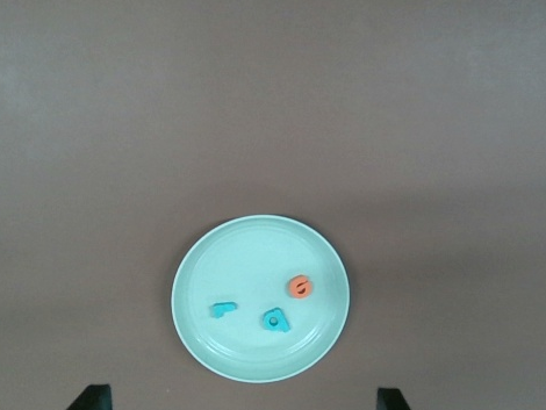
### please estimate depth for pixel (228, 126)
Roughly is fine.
484 mm

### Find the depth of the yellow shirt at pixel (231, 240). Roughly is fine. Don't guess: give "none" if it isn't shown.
none

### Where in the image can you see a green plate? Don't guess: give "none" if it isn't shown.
(252, 251)

